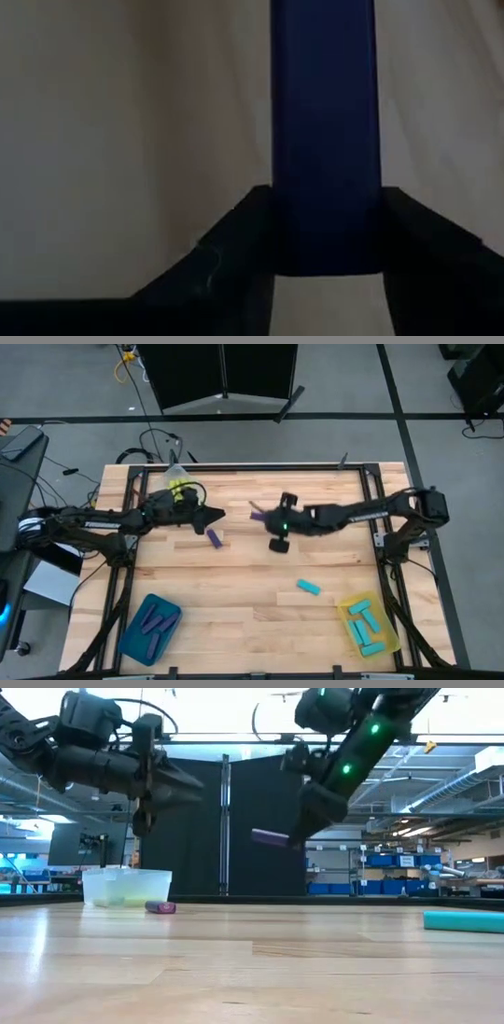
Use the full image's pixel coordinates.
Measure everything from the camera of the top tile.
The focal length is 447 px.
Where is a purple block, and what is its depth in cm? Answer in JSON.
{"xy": [321, 86], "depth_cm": 9.9}
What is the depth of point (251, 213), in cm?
8.6
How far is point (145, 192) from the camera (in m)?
0.196
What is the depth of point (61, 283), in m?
0.174
